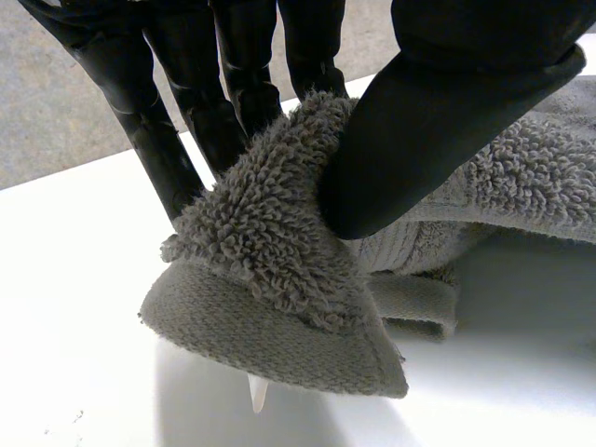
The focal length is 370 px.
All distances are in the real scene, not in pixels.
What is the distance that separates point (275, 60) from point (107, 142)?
0.343 meters

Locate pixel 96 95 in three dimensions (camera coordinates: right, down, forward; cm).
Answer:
(-34.0, -22.0, 60.8)

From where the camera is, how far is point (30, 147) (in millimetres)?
602

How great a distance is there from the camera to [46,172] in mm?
627

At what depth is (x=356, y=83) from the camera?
745mm

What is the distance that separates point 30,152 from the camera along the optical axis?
60.5 centimetres

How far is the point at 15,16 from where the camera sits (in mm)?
531

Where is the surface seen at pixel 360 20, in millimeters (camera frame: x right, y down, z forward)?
(125, -416, 734)

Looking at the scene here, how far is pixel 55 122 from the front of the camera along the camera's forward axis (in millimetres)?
602

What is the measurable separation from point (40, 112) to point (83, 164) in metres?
0.101

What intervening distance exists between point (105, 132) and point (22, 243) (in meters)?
0.266

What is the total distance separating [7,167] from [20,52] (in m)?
0.184

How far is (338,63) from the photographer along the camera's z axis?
75.0cm

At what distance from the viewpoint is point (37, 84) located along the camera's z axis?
57.2 cm

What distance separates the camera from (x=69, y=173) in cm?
60.1

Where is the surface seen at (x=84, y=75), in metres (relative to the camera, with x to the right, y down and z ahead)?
(-0.350, -0.246, 0.591)
